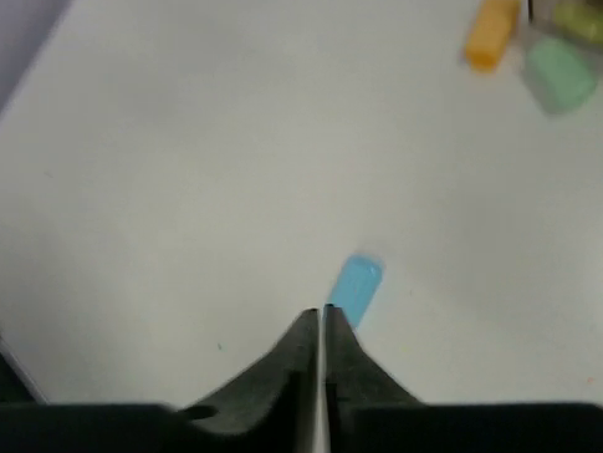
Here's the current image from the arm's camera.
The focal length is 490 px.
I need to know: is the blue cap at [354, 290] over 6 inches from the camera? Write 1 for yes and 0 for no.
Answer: 1
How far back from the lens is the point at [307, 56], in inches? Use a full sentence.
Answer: The point at [307, 56] sits 13.9 inches from the camera.
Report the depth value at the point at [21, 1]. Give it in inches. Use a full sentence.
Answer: The camera depth at the point at [21, 1] is 19.1 inches.
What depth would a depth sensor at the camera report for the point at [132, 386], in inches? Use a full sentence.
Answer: Seen from the camera, the point at [132, 386] lies at a depth of 14.0 inches.
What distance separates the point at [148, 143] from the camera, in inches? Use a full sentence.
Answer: The camera depth at the point at [148, 143] is 15.7 inches.
